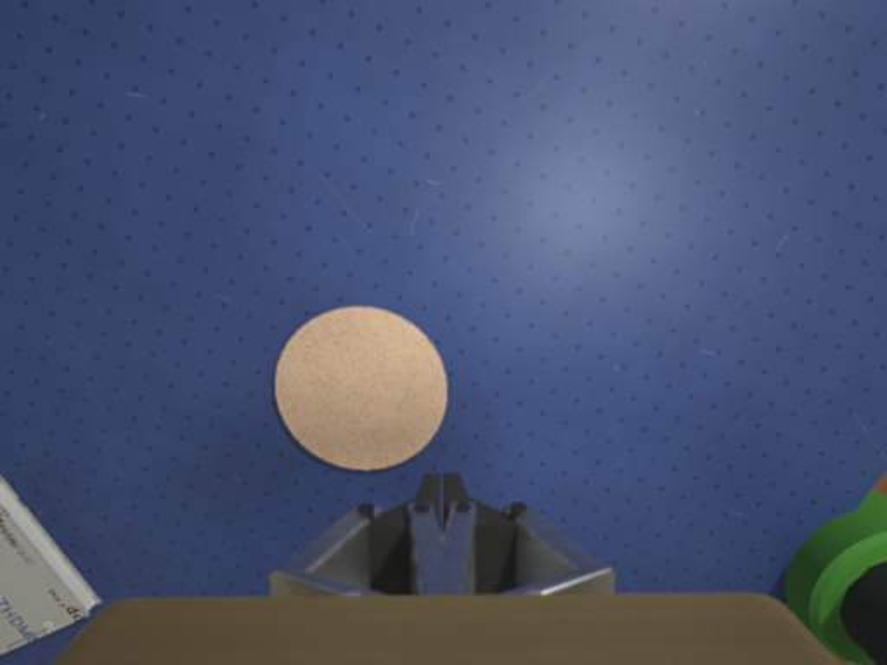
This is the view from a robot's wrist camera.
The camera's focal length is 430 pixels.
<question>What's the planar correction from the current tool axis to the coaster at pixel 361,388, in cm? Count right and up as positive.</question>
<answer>[-4.2, +1.1]</answer>
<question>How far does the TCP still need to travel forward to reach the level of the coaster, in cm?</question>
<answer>8.7</answer>
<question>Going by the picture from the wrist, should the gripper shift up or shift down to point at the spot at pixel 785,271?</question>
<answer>up</answer>
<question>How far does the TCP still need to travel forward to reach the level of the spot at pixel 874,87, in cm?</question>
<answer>8.0</answer>
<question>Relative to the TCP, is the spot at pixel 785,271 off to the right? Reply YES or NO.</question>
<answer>YES</answer>
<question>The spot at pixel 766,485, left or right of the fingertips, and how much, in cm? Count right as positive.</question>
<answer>+18.0</answer>
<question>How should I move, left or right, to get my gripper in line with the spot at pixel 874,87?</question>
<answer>right</answer>
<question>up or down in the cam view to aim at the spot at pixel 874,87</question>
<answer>up</answer>
